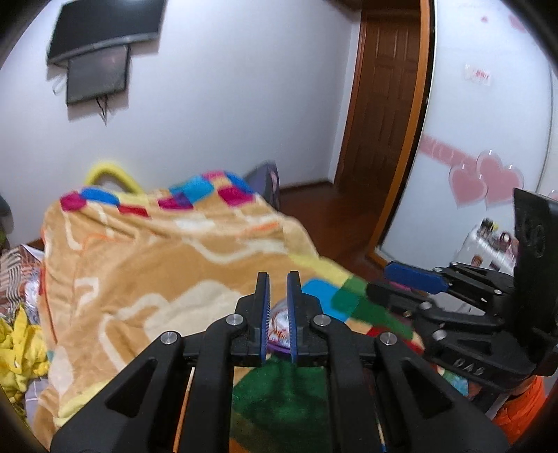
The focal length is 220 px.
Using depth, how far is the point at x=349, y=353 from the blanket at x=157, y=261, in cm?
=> ~37.0cm
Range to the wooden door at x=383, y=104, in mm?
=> ~1523mm
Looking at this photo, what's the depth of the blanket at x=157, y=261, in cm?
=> ~33.8cm
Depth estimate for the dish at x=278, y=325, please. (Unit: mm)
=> ~276mm
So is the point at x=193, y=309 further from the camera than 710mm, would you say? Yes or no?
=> No
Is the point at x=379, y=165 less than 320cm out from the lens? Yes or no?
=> Yes
